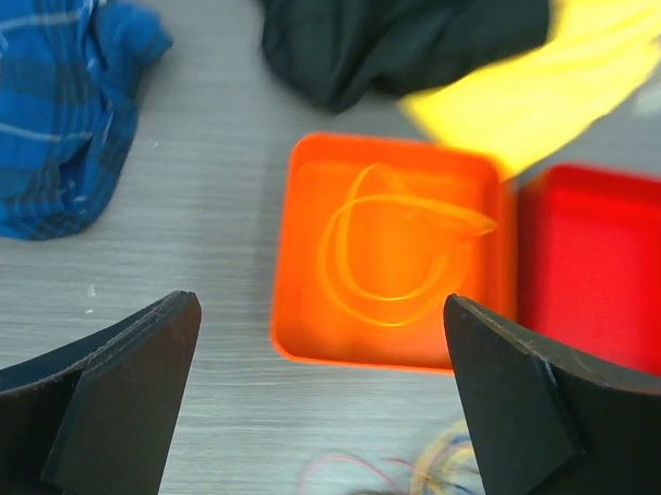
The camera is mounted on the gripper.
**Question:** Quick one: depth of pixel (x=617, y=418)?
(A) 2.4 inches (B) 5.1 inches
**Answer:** (A) 2.4 inches

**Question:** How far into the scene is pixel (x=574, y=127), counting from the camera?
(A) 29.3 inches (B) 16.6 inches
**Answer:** (B) 16.6 inches

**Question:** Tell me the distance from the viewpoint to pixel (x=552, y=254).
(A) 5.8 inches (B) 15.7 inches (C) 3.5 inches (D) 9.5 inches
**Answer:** (B) 15.7 inches

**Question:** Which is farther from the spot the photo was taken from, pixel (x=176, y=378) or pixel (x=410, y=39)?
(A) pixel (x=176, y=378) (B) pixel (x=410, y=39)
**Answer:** (B) pixel (x=410, y=39)

